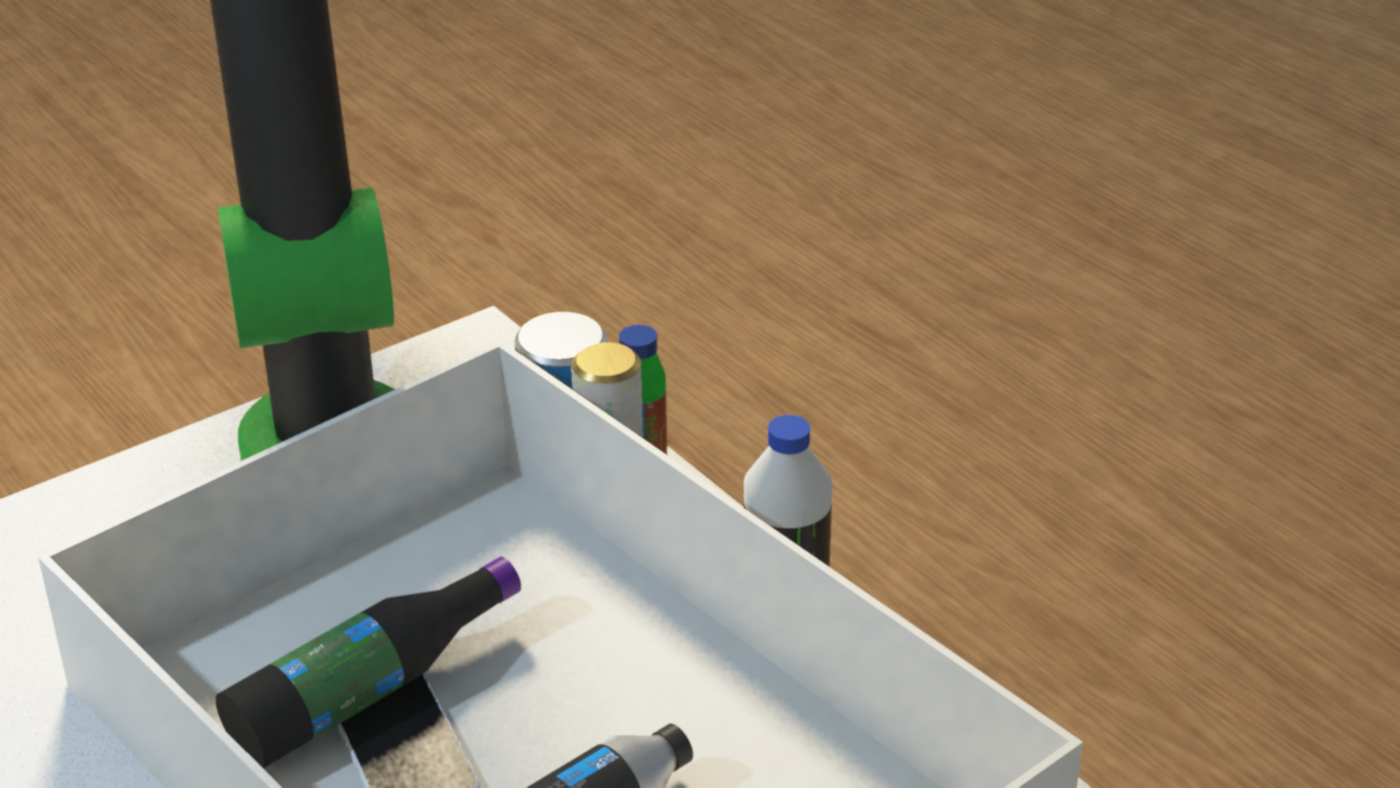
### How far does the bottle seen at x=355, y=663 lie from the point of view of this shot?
approximately 5.1 ft

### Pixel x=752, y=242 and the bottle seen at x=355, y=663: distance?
approximately 7.7 ft

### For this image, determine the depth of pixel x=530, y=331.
approximately 5.9 ft

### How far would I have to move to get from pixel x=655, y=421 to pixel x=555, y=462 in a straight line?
approximately 0.3 ft

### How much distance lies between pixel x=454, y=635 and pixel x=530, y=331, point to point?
approximately 1.0 ft

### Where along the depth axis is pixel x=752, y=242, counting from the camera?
approximately 12.5 ft

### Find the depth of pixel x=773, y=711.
approximately 5.2 ft

